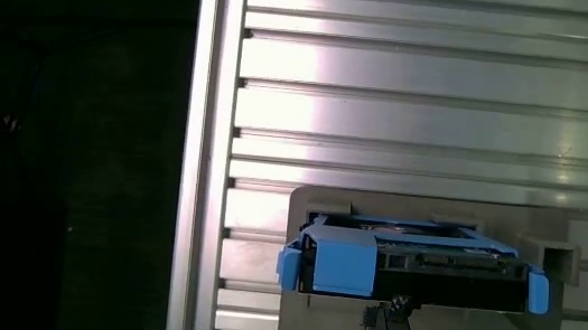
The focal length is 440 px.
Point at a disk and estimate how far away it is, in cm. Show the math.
Location: (414, 265)
Endpoints: (282, 249), (546, 274)
Span in pixels = √((546 − 282)² + (274 − 249)²) = 265 px
Actual span ≈ 11.3 cm
Depth = focal length × actual span ÷ span in pixels = 440 × 11.3 ÷ 265 = 18.8 cm
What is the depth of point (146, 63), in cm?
115.7
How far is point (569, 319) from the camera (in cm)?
34.7
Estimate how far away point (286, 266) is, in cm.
18.5
